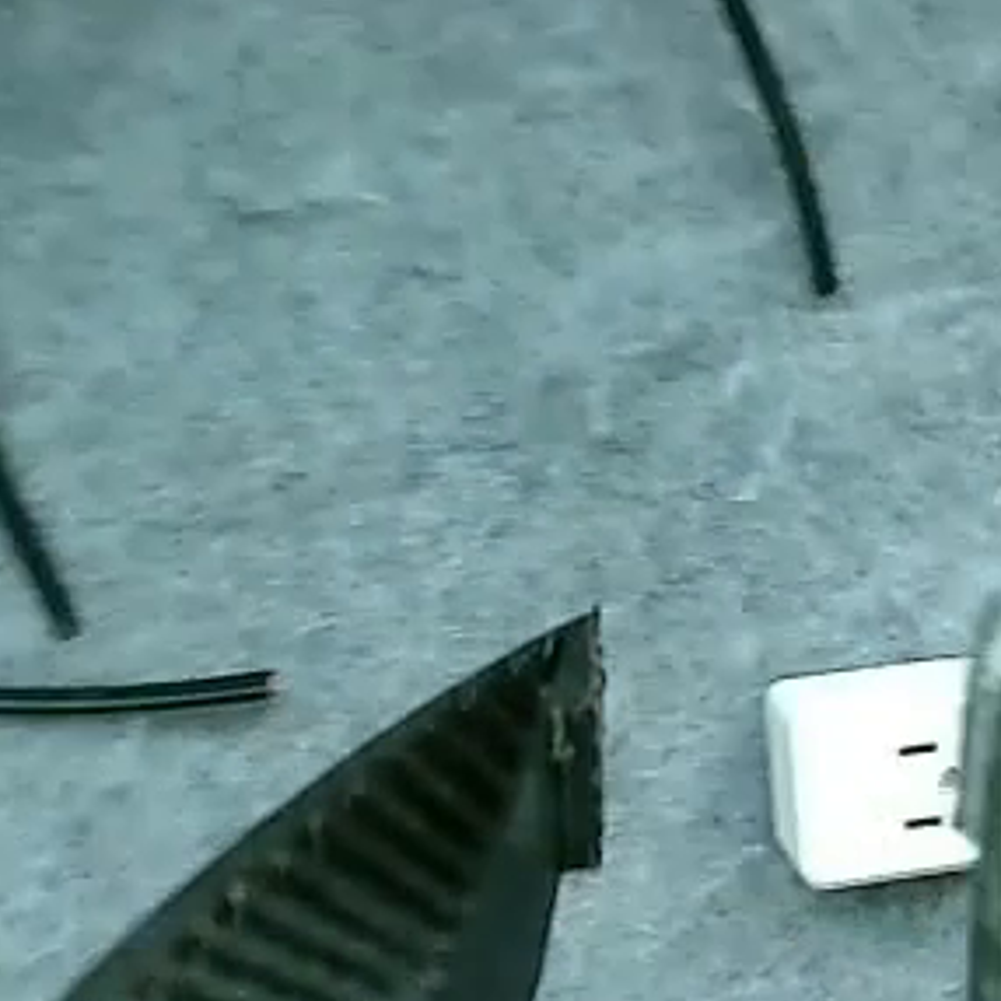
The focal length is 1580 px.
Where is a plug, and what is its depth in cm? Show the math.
Position in the image: (862, 743)
Edge pixels: (864, 668), (882, 881)
Apparent size = √((882 − 864)² + (881 − 668)²) = 214 px
Physical size ≈ 3.3 cm
Distance from the camera = focal length × physical size ÷ apparent size = 1580 × 3.3 ÷ 214 = 24.4 cm
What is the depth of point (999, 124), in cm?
25.5
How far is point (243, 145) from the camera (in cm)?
25.0
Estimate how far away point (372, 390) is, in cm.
25.4
